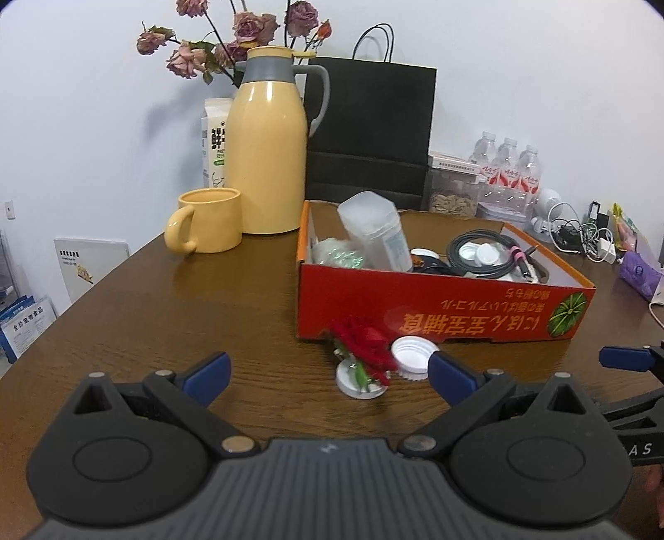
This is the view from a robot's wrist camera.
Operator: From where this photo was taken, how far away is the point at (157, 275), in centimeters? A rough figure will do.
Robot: 36 cm.
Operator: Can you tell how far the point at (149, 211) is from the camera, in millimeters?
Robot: 776 mm.
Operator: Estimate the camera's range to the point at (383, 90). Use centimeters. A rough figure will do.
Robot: 51 cm.
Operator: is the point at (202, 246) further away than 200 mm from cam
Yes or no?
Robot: Yes.
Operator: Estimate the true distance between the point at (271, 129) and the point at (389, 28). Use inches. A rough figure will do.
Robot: 17 in.
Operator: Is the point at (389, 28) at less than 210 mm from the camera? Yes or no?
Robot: No.
